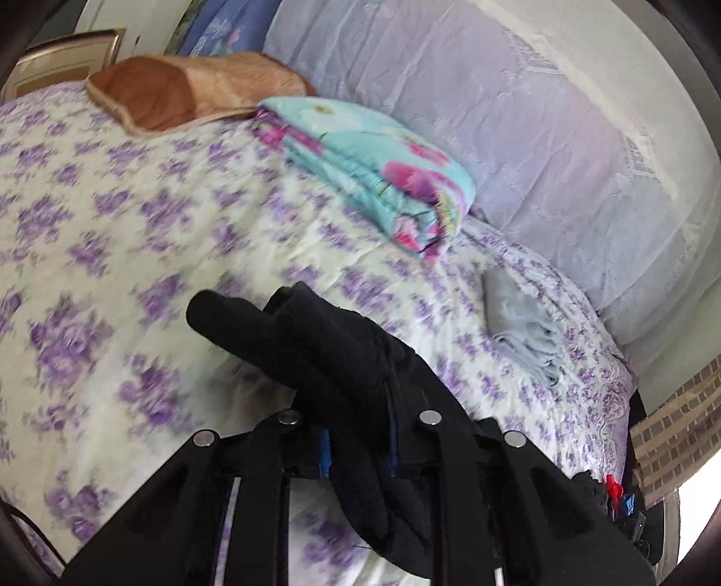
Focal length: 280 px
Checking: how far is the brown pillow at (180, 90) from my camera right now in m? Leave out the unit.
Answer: 0.294
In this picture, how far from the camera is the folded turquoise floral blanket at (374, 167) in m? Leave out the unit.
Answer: 0.419
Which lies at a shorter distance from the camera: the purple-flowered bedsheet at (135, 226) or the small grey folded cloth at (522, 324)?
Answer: purple-flowered bedsheet
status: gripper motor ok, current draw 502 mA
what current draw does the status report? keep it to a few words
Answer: 502 mA
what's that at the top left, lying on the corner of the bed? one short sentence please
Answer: it's a brown and tan pillow.
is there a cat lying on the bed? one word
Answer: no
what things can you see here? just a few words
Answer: bed, floral sheet, pillow, folded blanket, grey cloth, black fabric
